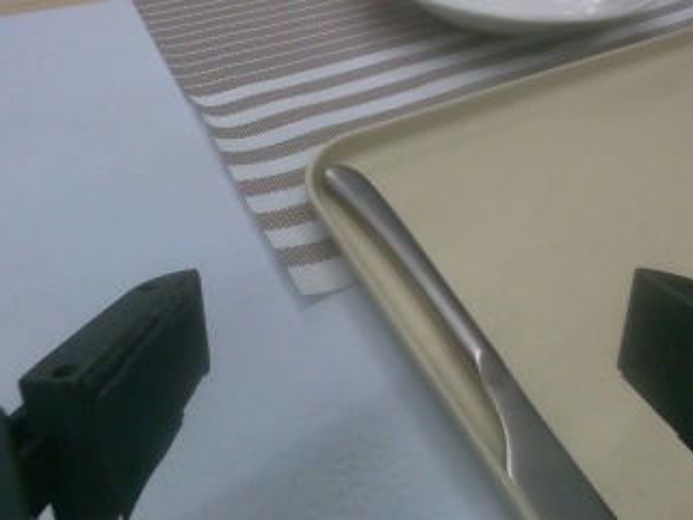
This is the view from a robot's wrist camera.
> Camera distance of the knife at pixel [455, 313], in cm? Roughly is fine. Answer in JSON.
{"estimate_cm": 17}
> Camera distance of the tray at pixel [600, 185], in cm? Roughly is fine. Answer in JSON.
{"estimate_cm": 21}
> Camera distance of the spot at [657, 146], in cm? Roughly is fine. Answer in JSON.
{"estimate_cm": 23}
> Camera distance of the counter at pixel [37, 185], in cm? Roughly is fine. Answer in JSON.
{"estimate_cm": 21}
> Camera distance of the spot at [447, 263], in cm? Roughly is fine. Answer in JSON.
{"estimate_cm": 19}
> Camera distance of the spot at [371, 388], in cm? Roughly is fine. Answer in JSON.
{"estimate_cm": 16}
